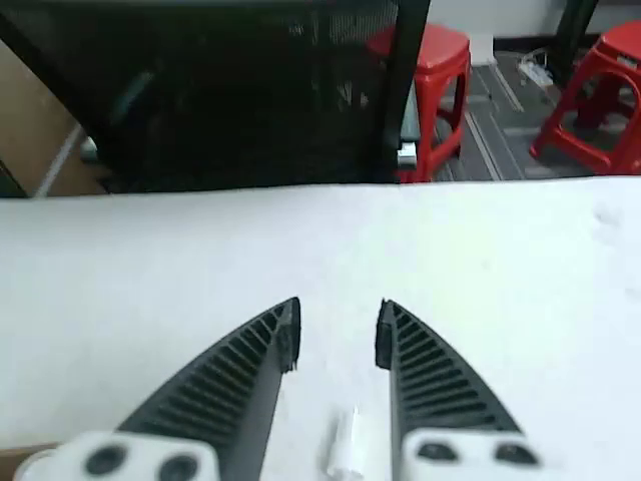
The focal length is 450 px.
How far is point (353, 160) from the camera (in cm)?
67.5
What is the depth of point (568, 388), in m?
0.326
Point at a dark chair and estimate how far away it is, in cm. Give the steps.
Position in the image: (250, 90)
Endpoints: (56, 96), (407, 96)
Size in pixels = 407 - 56 = 351 px
True size: about 44.2 cm
Distance from the camera = focal length * true size / size in pixels = 450 * 44.2 / 351 = 56.7 cm
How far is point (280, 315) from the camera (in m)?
0.133
